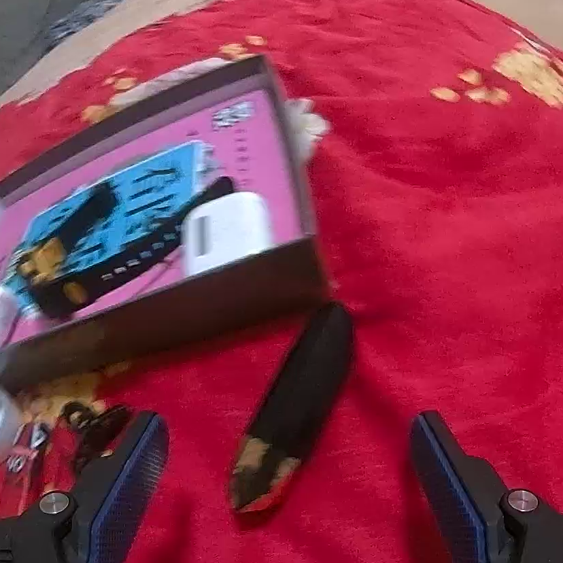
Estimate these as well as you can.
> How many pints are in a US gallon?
There are 8 pints in a US gallon.
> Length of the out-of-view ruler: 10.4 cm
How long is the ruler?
10.4 cm
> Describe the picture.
A gripper is over a red patterned cloth with a dark elongated object and an open box holding a white item and other things.
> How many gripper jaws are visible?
Two gripper jaws are visible.
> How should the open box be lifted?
Keep it level, supporting its base.
